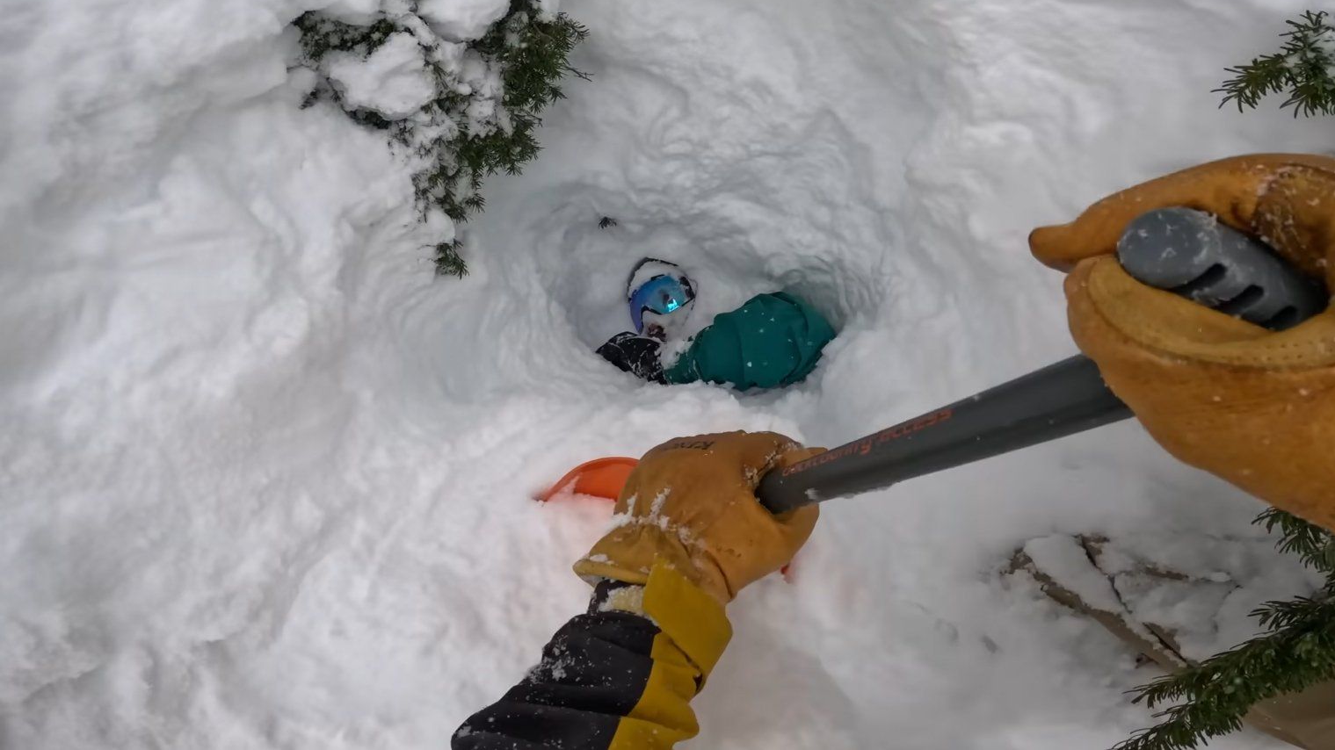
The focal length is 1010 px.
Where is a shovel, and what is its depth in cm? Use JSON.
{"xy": [1066, 381], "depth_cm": 80.0}
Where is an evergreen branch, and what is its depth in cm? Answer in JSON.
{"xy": [458, 97], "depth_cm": 147.5}
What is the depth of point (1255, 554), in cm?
126.6
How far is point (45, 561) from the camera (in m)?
1.10
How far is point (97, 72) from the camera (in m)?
1.12
